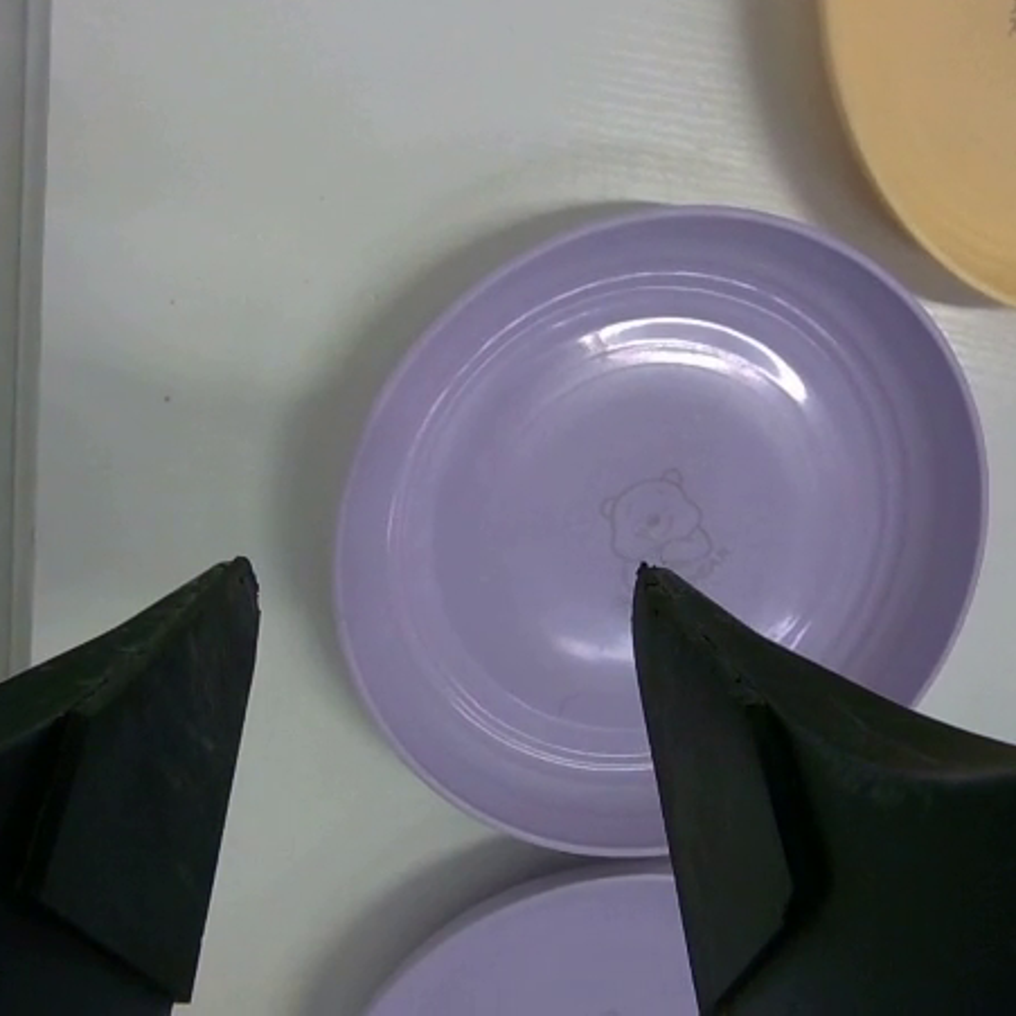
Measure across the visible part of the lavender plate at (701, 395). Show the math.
Physical size: about 19.4 cm
Opposite edges: (360, 693), (944, 344)
Apparent size = sqrt((944 - 360)^2 + (693 - 344)^2) = 680 px
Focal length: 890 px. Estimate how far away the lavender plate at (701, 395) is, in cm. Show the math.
Distance = focal length * physical size / apparent size = 890 * 19.4 / 680 = 25.4 cm
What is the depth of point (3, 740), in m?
0.074
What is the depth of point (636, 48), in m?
0.242
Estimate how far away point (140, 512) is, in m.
0.252
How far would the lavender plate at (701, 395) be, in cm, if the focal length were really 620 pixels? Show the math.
Distance = focal length * physical size / apparent size = 620 * 19.4 / 680 = 17.7 cm
